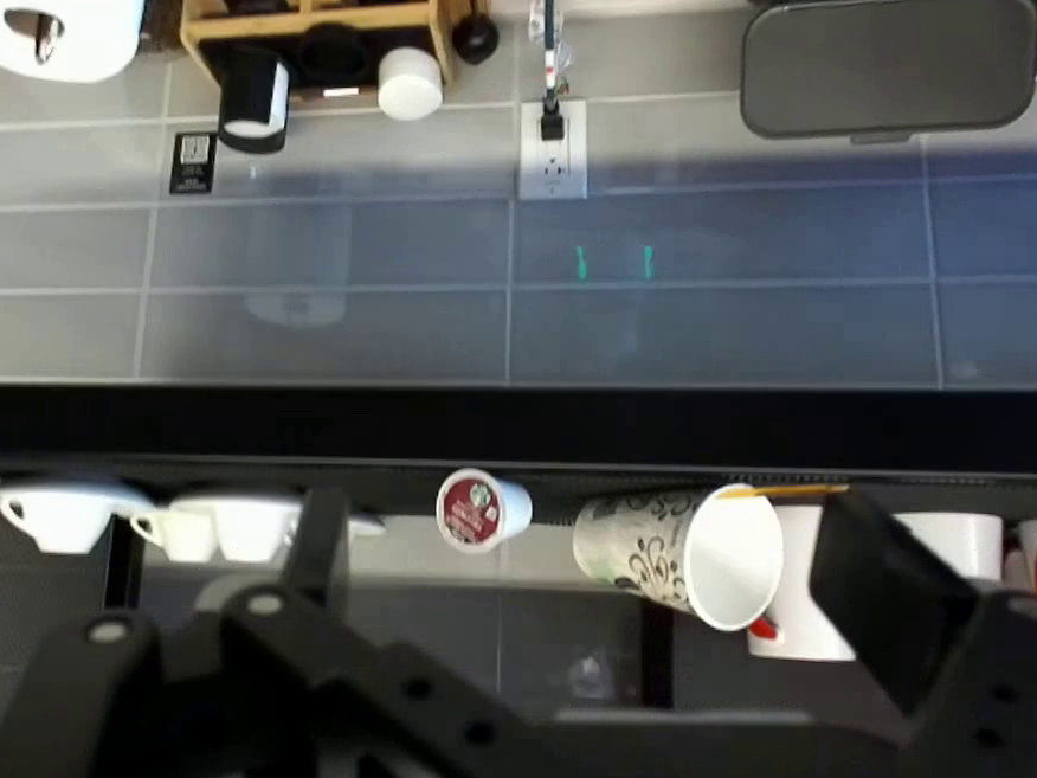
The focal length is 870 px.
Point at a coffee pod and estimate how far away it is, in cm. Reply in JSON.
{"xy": [483, 512], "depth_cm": 51.2}
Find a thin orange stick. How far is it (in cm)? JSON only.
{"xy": [786, 490], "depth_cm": 51.3}
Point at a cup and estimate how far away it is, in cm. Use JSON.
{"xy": [675, 551], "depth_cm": 50.7}
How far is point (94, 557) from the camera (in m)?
0.848
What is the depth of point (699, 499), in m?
0.517
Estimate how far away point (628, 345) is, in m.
0.864
